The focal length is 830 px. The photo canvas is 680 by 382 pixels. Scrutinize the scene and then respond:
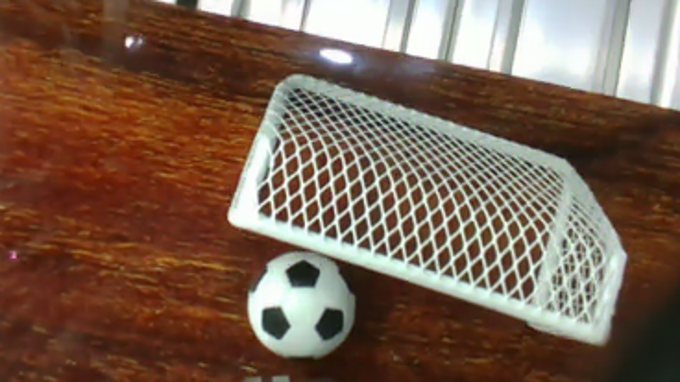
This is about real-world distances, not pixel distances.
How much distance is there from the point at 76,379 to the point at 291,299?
0.277ft

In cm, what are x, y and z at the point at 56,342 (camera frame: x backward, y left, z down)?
(-28.5, 9.8, 5.2)

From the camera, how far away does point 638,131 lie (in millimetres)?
317

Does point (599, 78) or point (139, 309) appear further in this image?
point (599, 78)

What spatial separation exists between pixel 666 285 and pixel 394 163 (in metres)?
0.107

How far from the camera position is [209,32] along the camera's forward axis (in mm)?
302

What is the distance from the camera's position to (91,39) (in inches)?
11.65

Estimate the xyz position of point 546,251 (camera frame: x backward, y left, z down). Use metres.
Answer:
(-0.302, -0.072, 0.021)

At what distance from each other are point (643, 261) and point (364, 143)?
0.109m

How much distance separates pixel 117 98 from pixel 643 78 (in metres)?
0.195

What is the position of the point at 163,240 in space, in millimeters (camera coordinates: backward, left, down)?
(-293, 63, 18)

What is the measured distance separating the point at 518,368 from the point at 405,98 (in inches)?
4.10

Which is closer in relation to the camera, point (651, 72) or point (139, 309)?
point (139, 309)

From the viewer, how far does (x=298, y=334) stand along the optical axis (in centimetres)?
26.3

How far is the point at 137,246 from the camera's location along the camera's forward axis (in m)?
0.292

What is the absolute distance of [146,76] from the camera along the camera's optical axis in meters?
0.298

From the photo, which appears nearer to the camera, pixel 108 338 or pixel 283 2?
pixel 108 338

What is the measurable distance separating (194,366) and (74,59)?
0.117 meters

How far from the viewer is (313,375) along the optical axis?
0.964 feet

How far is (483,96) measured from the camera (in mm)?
312

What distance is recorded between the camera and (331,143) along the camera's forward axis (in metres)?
0.298
